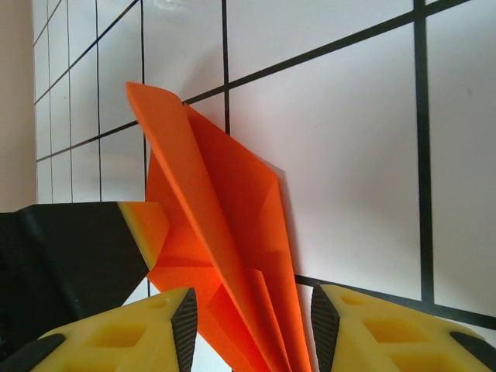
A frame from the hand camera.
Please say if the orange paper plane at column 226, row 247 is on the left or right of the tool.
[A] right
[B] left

[B] left

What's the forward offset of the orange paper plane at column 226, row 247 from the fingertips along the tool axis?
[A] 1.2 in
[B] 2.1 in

[B] 2.1 in

